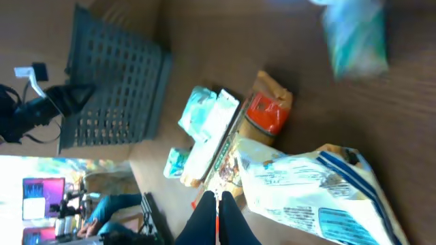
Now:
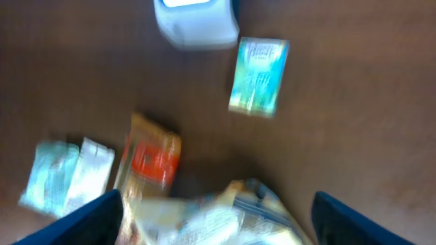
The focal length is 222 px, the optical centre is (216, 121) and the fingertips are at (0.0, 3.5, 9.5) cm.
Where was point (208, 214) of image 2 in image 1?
[294, 160]
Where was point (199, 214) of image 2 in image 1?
[286, 158]
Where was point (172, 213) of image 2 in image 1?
[264, 152]
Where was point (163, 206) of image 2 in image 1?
[259, 147]
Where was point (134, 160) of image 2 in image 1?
[250, 106]
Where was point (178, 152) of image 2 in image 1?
[288, 107]
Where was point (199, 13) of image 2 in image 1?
out of view
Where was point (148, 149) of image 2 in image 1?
[262, 99]
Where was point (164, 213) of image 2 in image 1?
[258, 151]
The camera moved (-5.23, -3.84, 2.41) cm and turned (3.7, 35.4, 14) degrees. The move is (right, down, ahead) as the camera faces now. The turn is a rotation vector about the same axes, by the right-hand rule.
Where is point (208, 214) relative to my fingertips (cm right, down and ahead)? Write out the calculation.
In image 1: (294, 160)
Lens distortion: small
With the camera's turn undone = (294, 160) rotated by (-3.7, -35.4, -14) degrees = (163, 171)
Parallax in x = 163 - 208 = -45 px
Pixels from centre = 163 - 216 = -53 px
Depth = (focal length × move right - pixels from centre × move ahead) / parallax = (222 × (-5.23) - (-53) × 2.41) / (-45) = (-1161.06 - (-127.73)) / (-45) = -1033.33 / (-45) = 23.0 cm
Right of the camera = (x - centre x) × depth / focal length = (208 - 216) × 23.0 / 222 = -0.8 cm
Down from the camera = (y - centre y) × depth / focal length = (214 - 121) × 23.0 / 222 = 9.6 cm
Offset = (right, down, depth) - fingertips = (-0.8, 9.6, 23.0) - (0.0, 3.5, 9.5) = (-0.8, 6.1, 13.5) cm
Would closing now pinch that exact spot? no
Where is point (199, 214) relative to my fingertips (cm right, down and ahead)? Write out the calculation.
In image 1: (286, 158)
Lens distortion: small
With the camera's turn undone = (286, 158) rotated by (-3.7, -35.4, -14) degrees = (155, 172)
Parallax in x = 155 - 199 = -44 px
Pixels from centre = 155 - 216 = -61 px
Depth = (focal length × move right - pixels from centre × move ahead) / parallax = (222 × (-5.23) - (-61) × 2.41) / (-44) = (-1161.06 - (-147.01)) / (-44) = -1014.05 / (-44) = 23.0 cm
Right of the camera = (x - centre x) × depth / focal length = (199 - 216) × 23.0 / 222 = -1.8 cm
Down from the camera = (y - centre y) × depth / focal length = (214 - 121) × 23.0 / 222 = 9.6 cm
Offset = (right, down, depth) - fingertips = (-1.8, 9.6, 23.0) - (0.0, 3.5, 9.5) = (-1.8, 6.1, 13.5) cm
Would closing now pinch that exact spot? no
